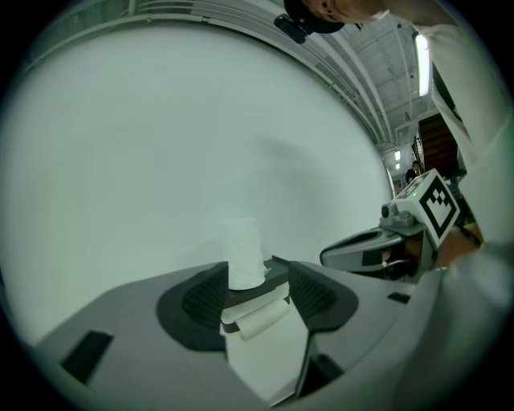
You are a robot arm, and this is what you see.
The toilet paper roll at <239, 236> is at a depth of 16.9 cm.
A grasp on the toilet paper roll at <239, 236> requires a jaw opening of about 5.6 cm.
